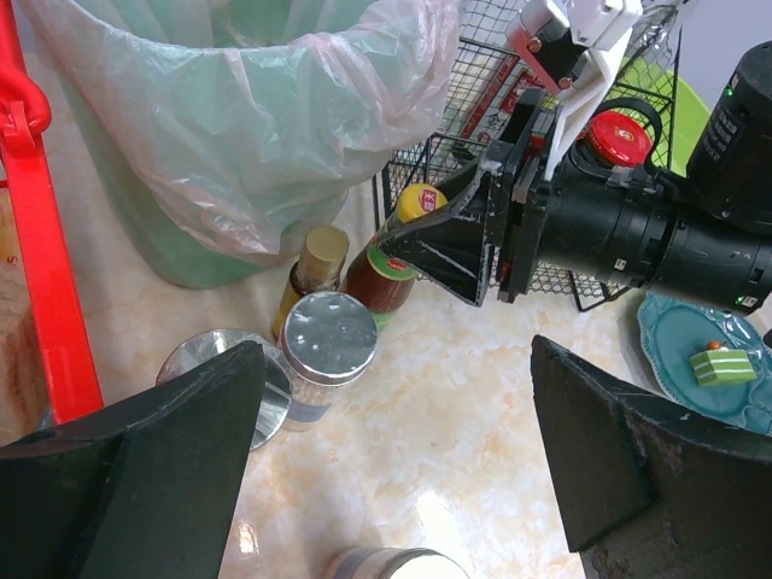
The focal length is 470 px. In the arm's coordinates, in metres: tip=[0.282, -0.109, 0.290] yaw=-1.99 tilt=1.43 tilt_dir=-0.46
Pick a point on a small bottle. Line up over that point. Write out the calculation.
Small bottle: pixel (317, 268)
Where the gripper would land: (295, 487)
Offset right in the picture ≈ -0.015 m, after correcting for the viewing angle (in raw pixels, the point is right of the landing spot)
Offset up in the picture ≈ 0.112 m
Picture right, in the arm's axes = (cos(yaw), sin(yaw)) = (cos(-1.99), sin(-1.99)) = (-0.407, -0.913)
Picture up, in the arm's axes = (-sin(yaw), cos(yaw)) = (0.913, -0.407)
Move = offset right × picture right + offset up × picture up = -0.015 × (-0.407, -0.913) + 0.112 × (0.913, -0.407) = (0.108, -0.032) m
Goal = tip + move = (0.282, -0.109) + (0.108, -0.032) = (0.390, -0.141) m
Distance to move = √(0.108² + (-0.032)²) = 0.113 m
Lined up already (within 0.02 m)? 0.113 ≥ 0.02, so no
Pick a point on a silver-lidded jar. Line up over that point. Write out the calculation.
Silver-lidded jar: pixel (328, 337)
Where the gripper would land: (295, 487)
Offset right in the picture ≈ -0.004 m
Offset up in the picture ≈ 0.062 m
Picture right, in the arm's axes = (cos(yaw), sin(yaw)) = (cos(-1.99), sin(-1.99)) = (-0.407, -0.913)
Picture up, in the arm's axes = (-sin(yaw), cos(yaw)) = (0.913, -0.407)
Move = offset right × picture right + offset up × picture up = -0.004 × (-0.407, -0.913) + 0.062 × (0.913, -0.407) = (0.058, -0.022) m
Goal = tip + move = (0.282, -0.109) + (0.058, -0.022) = (0.340, -0.131) m
Distance to move = √(0.058² + (-0.022)²) = 0.062 m
Lined up already (within 0.02 m)? 0.062 ≥ 0.02, so no
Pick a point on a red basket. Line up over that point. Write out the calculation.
Red basket: pixel (65, 352)
Where the gripper would land: (295, 487)
Offset right in the picture ≈ -0.103 m
Offset up in the picture ≈ 0.001 m
Picture right, in the arm's axes = (cos(yaw), sin(yaw)) = (cos(-1.99), sin(-1.99)) = (-0.407, -0.913)
Picture up, in the arm's axes = (-sin(yaw), cos(yaw)) = (0.913, -0.407)
Move = offset right × picture right + offset up × picture up = -0.103 × (-0.407, -0.913) + 0.001 × (0.913, -0.407) = (0.043, 0.094) m
Goal = tip + move = (0.282, -0.109) + (0.043, 0.094) = (0.325, -0.015) m
Distance to move = √(0.043² + 0.094²) = 0.103 m
Lined up already (within 0.02 m)? 0.103 ≥ 0.02, so no
